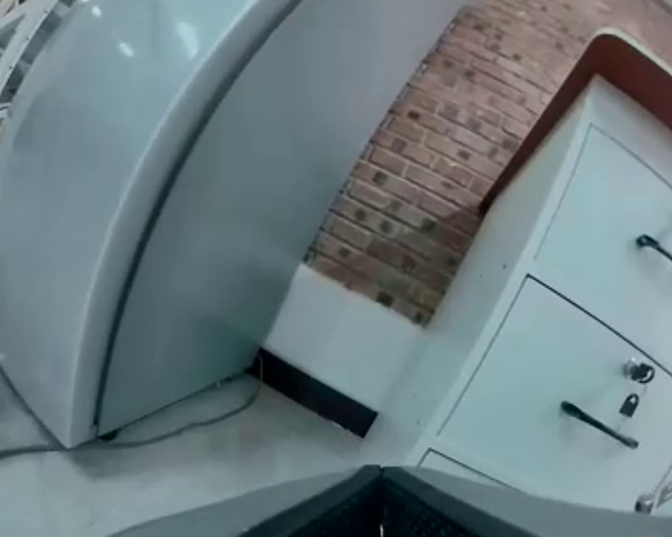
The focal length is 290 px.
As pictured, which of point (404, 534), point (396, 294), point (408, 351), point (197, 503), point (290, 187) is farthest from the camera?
point (396, 294)

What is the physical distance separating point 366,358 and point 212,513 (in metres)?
0.706

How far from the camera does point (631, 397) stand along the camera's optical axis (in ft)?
0.548

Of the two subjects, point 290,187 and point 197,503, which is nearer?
point 197,503

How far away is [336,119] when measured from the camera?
22.59 inches

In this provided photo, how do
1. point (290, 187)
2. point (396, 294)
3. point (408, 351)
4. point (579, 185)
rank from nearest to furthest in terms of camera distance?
point (579, 185) < point (290, 187) < point (408, 351) < point (396, 294)

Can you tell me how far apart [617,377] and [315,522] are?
0.313 metres

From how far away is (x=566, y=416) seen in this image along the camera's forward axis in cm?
19.7

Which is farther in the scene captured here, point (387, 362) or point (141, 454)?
point (387, 362)

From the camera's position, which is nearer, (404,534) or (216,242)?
(404,534)

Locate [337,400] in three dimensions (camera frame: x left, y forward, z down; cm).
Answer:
(0.1, 72.9, 35.8)

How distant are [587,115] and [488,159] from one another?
60.1 cm

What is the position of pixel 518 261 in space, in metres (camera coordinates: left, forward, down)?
(-0.164, 0.232, -0.011)

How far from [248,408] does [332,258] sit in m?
0.463

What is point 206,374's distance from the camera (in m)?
0.566

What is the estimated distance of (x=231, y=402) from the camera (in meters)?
0.612

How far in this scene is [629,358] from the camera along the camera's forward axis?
18.8 cm

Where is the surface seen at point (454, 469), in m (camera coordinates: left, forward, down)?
(-0.110, 0.217, 0.191)

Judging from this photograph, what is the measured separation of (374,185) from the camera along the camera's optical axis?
84.1 cm

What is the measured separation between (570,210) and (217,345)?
619 mm

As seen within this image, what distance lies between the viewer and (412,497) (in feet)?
0.225

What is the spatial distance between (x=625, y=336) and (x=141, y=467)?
24.93 inches

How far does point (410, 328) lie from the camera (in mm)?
731
